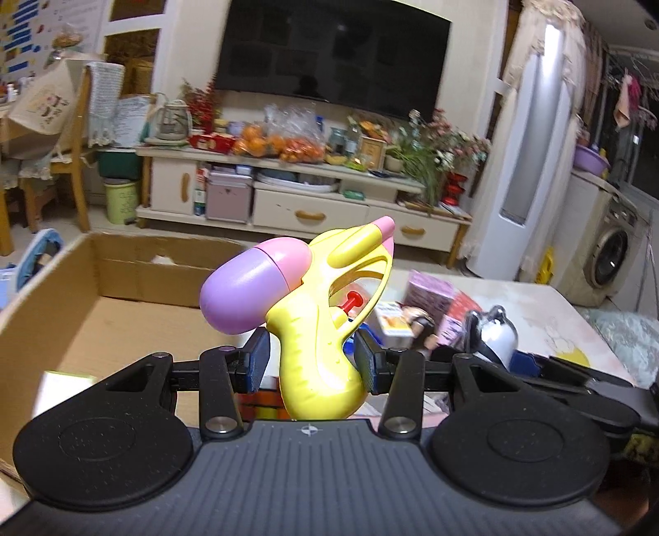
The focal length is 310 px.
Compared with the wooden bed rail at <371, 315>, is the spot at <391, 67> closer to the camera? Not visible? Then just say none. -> none
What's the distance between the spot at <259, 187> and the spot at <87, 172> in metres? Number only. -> 1.03
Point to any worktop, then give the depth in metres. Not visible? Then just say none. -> <548, 313>, 0.54 metres
